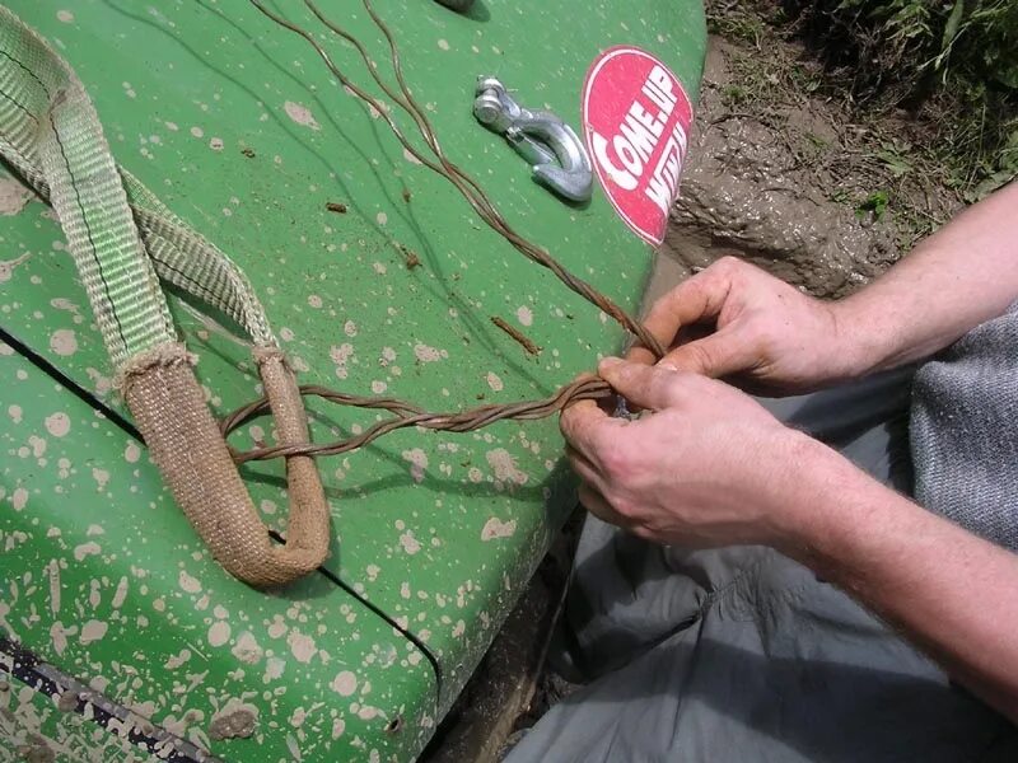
Guess the length of the red oval sticker. Use inches. Format: JSON
=> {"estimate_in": 3.9}
